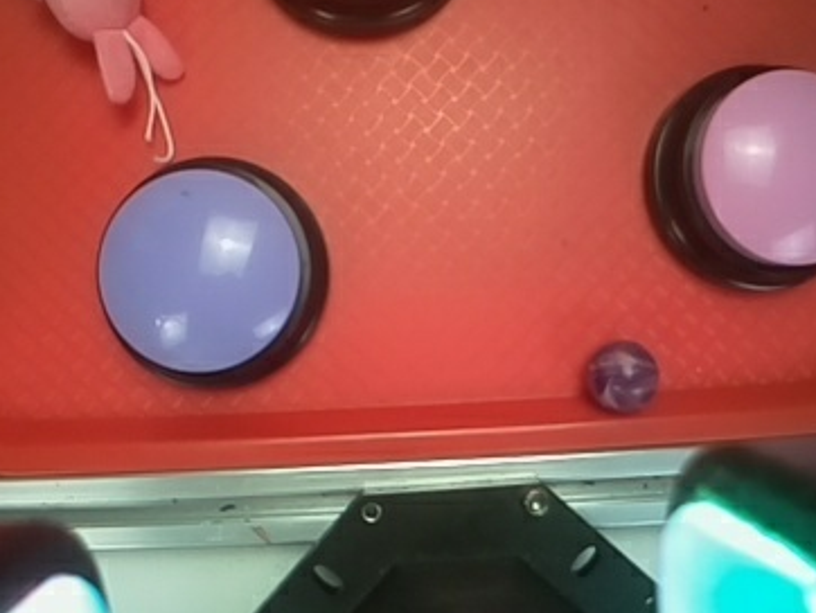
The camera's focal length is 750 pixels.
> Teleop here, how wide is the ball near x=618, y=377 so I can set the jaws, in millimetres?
27
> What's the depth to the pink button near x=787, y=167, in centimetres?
26.1
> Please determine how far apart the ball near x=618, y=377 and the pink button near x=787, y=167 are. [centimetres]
9.6
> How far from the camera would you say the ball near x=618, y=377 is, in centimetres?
27.1
